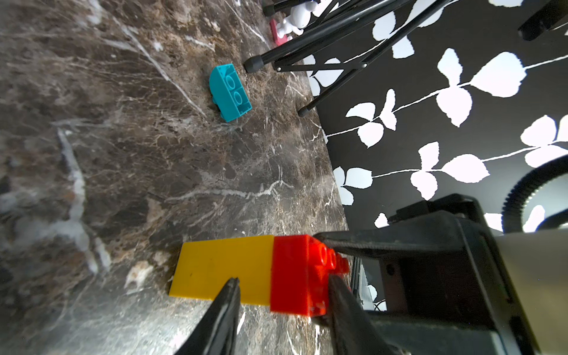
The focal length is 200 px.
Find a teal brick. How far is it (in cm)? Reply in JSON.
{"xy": [230, 92], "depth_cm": 21.3}
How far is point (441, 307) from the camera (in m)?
0.119
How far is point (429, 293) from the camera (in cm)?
12.8
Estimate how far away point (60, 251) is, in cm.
9.2
